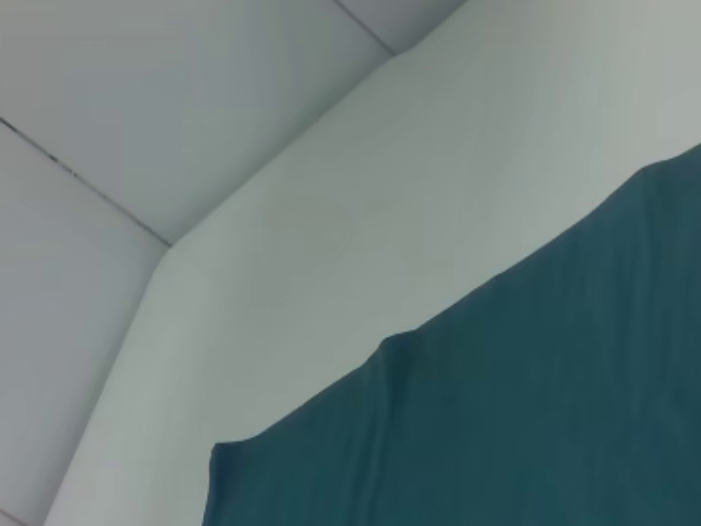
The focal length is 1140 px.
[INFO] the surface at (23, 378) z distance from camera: 111.1cm.
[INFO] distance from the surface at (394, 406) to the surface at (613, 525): 22.0cm.
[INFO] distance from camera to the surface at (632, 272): 55.4cm.
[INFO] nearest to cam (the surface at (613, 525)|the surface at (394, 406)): The surface at (613, 525).
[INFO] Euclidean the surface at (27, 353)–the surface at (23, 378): 2.7cm.
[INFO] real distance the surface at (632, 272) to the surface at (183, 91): 67.5cm.
